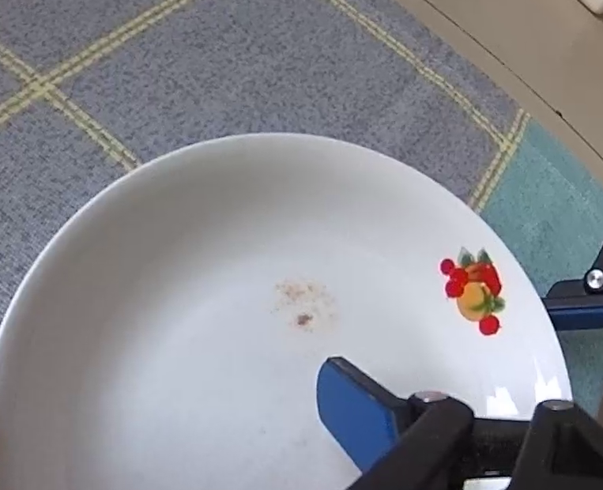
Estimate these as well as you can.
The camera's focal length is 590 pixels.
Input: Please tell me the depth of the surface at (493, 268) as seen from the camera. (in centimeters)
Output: 19.4cm.
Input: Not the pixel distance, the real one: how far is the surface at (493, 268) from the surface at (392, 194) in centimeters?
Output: 4.4cm.
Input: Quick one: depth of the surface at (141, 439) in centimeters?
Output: 15.3cm.
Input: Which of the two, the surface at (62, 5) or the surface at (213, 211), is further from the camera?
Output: The surface at (62, 5).
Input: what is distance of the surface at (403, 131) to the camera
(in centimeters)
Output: 24.8cm.
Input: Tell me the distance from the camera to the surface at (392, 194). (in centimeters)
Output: 18.7cm.
